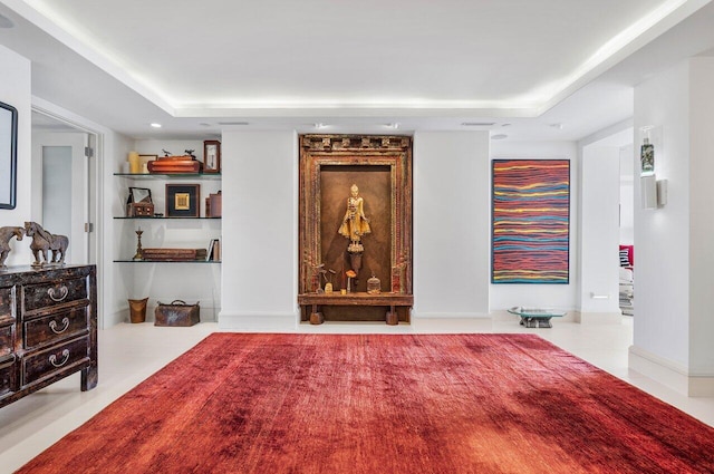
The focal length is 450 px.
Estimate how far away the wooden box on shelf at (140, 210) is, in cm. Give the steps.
Opposite edges: (126, 210), (154, 209)
Actual span: about 36.6 cm
Apparent span = sqrt((154 - 126)^2 + (210 - 209)^2) = 28 px
Depth = focal length * actual span / apparent span = 450 * 36.6 / 28 = 588.2 cm
